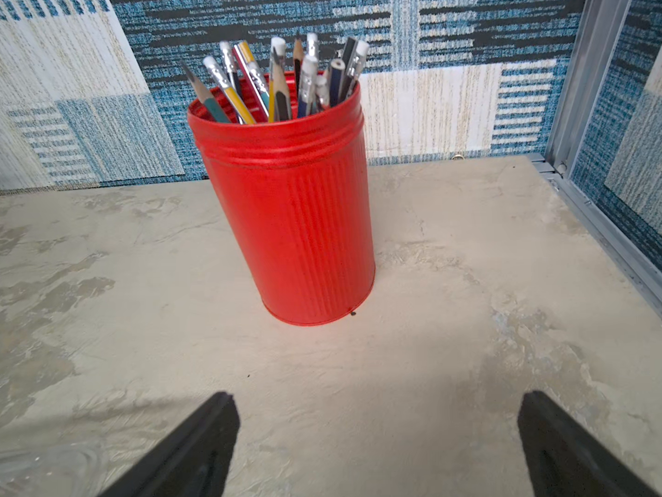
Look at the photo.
Question: How far should I advance the hand so its fingertips are level with the red pencil cup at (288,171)?
Answer: I'd say 0.117 meters.

Question: Quick one: lateral offset from the jaws to the red pencil cup?
Answer: Maybe 0.054 meters to the left.

Question: In the wrist image, what vertical offset does the red pencil cup have from the end effector's pointing axis?
Answer: 0.037 meters up relative to the gripper axis.

